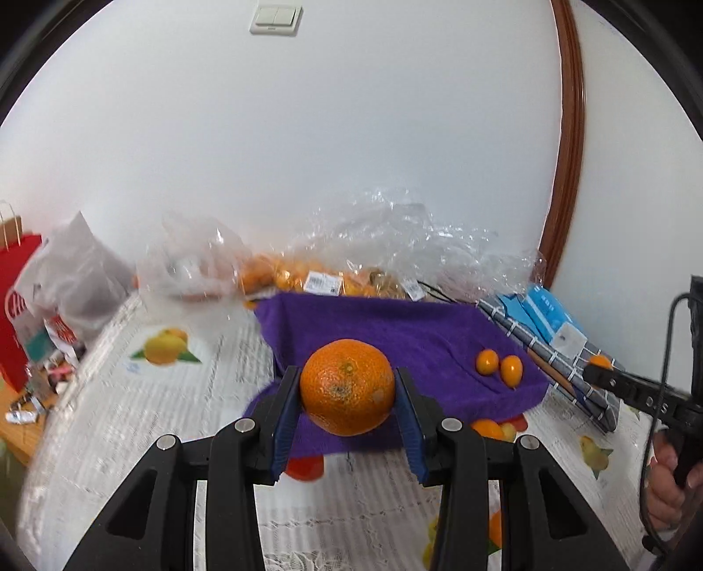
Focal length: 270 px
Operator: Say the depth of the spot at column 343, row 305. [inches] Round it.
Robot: About 15 in from the camera.
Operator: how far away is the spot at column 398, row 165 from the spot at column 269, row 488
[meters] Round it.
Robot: Best guess: 0.53 m.
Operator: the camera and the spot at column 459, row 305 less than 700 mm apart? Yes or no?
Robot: yes
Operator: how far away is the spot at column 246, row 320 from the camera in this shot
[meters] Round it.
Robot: 0.34 m, roughly.
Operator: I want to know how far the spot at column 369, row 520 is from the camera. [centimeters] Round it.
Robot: About 15 cm.
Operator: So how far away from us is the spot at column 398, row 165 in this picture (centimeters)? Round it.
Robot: Roughly 47 cm.
